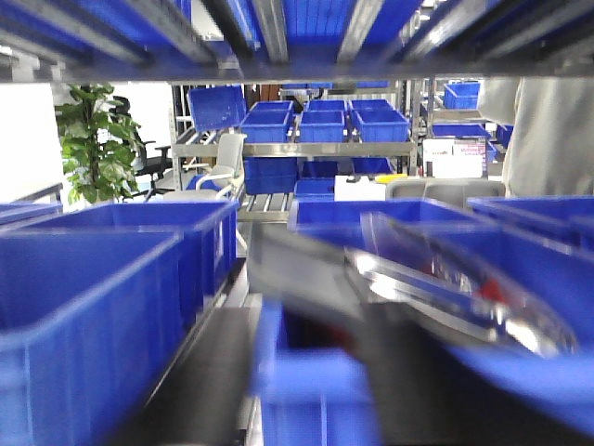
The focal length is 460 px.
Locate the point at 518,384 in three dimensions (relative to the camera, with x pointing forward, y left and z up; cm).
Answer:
(28.7, -13.7, -10.9)

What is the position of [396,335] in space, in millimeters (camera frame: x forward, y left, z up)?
(104, -22, -29)

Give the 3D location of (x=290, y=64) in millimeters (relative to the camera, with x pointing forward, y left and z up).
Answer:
(978, 14, 303)

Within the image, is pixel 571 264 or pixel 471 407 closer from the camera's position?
pixel 471 407

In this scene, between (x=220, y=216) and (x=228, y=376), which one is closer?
(x=228, y=376)

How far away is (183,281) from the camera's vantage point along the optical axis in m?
0.718

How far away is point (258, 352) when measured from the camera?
1.062 feet

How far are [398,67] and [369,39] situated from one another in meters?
0.089

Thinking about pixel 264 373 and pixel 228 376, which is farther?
pixel 264 373

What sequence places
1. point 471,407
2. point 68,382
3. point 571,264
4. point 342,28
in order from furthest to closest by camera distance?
point 342,28
point 571,264
point 68,382
point 471,407

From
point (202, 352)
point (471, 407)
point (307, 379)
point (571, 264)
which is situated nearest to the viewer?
point (471, 407)

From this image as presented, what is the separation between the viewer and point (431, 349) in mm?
99

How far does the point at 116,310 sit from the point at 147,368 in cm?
13.5

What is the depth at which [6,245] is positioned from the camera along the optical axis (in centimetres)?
75.1

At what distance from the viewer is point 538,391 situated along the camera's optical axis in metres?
0.286

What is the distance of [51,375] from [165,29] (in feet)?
1.882

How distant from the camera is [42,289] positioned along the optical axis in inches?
30.17

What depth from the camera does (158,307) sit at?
2.032ft

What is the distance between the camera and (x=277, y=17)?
762 mm

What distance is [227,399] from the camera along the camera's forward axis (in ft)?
0.302

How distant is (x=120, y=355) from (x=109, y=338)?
35 millimetres

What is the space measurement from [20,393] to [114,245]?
421 mm

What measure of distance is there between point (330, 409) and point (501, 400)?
0.223 metres
